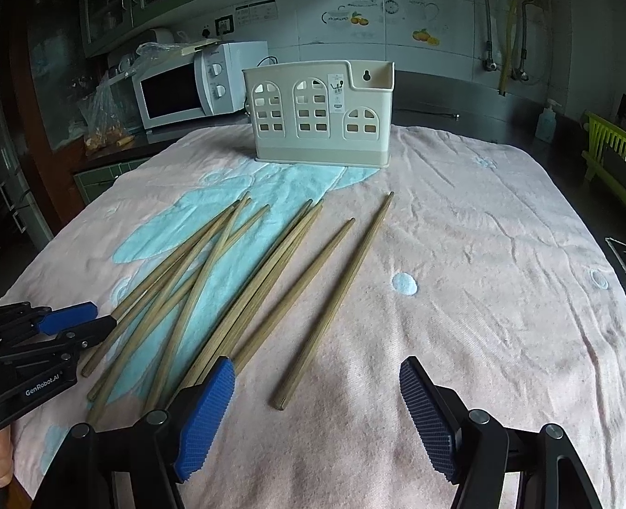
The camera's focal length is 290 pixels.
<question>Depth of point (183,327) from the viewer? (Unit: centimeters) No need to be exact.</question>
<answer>18 centimeters.</answer>
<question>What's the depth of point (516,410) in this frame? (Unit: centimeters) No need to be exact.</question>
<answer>About 12 centimeters.</answer>
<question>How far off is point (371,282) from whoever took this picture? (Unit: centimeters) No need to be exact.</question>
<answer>Looks like 20 centimeters.</answer>
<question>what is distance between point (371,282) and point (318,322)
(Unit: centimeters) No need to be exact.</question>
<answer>Roughly 5 centimeters.</answer>
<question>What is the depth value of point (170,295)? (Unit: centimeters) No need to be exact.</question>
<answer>Close to 21 centimeters.</answer>
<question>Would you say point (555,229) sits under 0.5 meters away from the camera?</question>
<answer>yes</answer>
